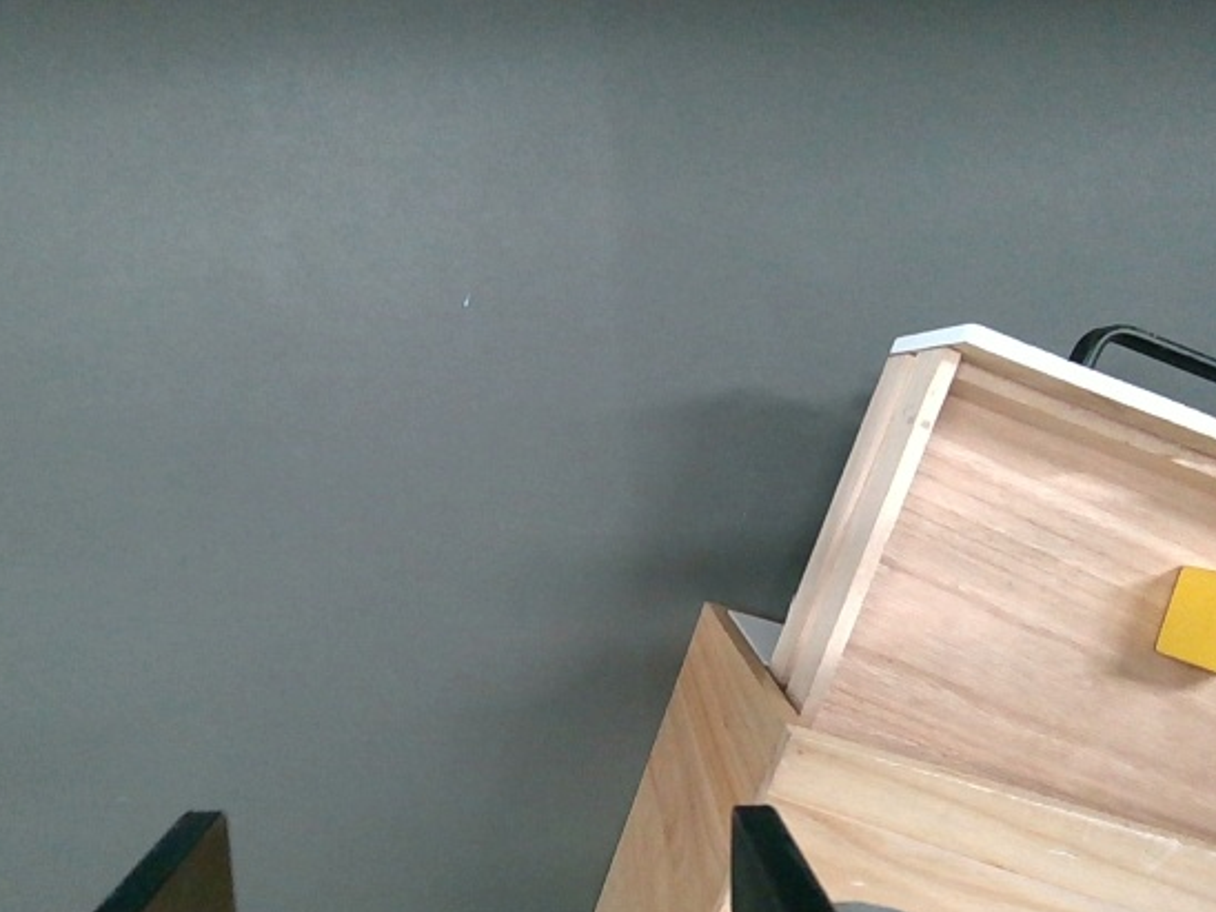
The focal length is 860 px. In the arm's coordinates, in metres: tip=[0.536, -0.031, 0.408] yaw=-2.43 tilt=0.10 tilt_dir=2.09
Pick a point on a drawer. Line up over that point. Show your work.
Drawer: pixel (1024, 640)
Going straight down, the gripper lands at: (536, 514)
Gap right in the image: about 0.266 m
Gap up in the image: about -0.054 m
Image right, in the arm's axes = (cos(yaw), sin(yaw)) = (cos(-2.43), sin(-2.43)) = (-0.757, -0.653)
Image up, in the arm's axes = (-sin(yaw), cos(yaw)) = (0.653, -0.757)
Move = gap right * image right + gap up * image up = 0.266 * (-0.757, -0.653) + (-0.054) * (0.653, -0.757) = (-0.237, -0.133) m
New position = tip + move = (0.536, -0.031) + (-0.237, -0.133) = (0.299, -0.164) m
Length of the move = sqrt((-0.237)^2 + (-0.133)^2) = 0.272 m
Lined up already (within 0.02 m)? 0.272 >= 0.02, so no
